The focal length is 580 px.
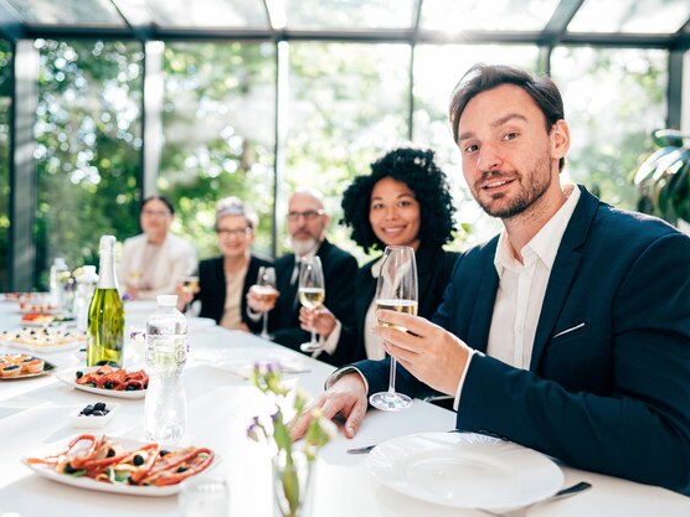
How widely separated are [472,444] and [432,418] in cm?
25

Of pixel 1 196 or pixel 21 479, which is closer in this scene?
pixel 21 479

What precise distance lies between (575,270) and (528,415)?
414mm

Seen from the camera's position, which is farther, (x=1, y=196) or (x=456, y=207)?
(x=1, y=196)

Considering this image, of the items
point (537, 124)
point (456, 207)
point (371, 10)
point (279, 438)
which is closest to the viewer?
point (279, 438)

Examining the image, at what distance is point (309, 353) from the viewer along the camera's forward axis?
2.71 meters

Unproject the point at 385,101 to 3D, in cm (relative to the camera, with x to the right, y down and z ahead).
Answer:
(38, -148, 541)

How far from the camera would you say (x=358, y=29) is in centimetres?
507

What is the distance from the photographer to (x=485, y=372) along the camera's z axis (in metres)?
1.04

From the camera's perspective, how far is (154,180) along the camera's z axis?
557 centimetres

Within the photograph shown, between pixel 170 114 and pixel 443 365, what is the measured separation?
5.50 m

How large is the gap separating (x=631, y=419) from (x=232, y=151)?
5315 mm

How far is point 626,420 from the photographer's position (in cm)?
96

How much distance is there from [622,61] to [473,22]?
1.37m

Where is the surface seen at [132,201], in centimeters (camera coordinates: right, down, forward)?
(-205, -55, 554)

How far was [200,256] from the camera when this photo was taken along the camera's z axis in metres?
6.11

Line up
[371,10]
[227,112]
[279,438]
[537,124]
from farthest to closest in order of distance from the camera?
[227,112]
[371,10]
[537,124]
[279,438]

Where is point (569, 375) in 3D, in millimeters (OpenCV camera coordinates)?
(475, 247, 1221)

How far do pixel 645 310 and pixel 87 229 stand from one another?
5.42m

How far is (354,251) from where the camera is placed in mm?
5637

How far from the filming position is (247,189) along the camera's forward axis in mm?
5973

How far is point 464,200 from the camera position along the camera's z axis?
4.86 m

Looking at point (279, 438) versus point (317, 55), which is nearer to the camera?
point (279, 438)
